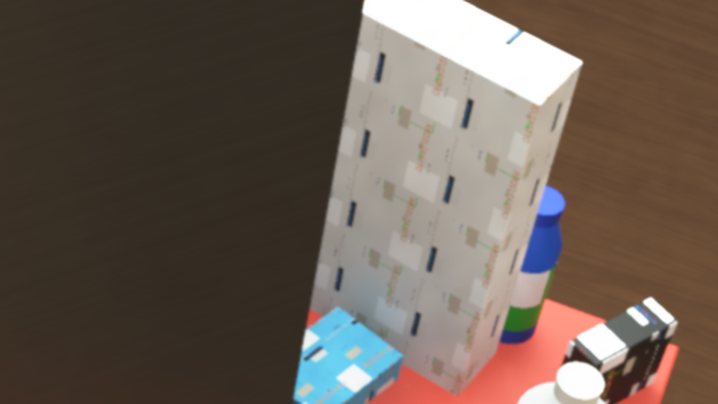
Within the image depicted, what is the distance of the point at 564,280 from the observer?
2499 mm

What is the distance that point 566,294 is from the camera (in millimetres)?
2481

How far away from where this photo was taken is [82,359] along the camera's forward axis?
30.60 inches

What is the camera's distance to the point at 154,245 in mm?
753

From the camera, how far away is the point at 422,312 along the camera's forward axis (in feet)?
4.241

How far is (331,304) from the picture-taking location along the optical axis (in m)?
1.345

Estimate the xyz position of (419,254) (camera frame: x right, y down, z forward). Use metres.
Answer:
(0.042, 0.037, 1.262)

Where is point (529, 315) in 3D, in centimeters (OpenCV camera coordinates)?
(12.7, 8.4, 134.7)

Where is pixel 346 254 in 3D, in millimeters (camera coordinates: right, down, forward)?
(-9, 38, 1305)

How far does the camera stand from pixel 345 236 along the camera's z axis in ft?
4.250

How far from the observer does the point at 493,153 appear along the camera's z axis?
1171mm

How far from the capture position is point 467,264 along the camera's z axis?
1.239 meters
